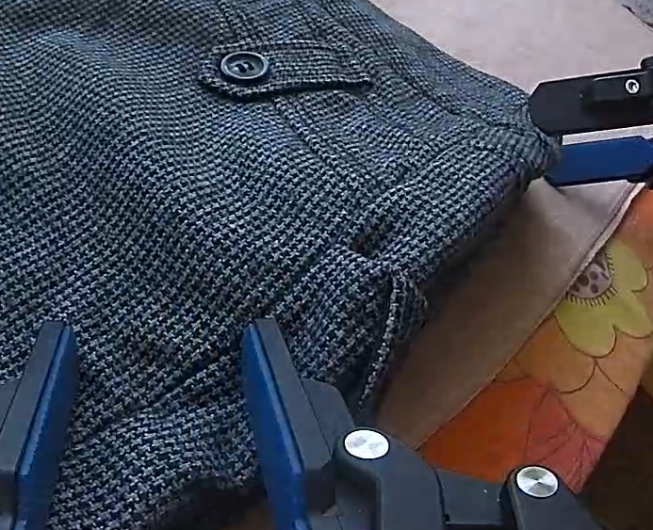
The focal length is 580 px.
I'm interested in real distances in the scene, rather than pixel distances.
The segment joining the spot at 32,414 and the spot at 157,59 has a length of 14.3 cm.
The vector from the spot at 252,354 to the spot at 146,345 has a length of 2.8 cm.
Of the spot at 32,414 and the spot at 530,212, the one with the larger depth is the spot at 530,212.
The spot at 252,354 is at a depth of 11.3 cm.
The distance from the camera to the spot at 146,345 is 12.5 cm.
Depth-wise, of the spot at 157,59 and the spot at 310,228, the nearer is the spot at 310,228.
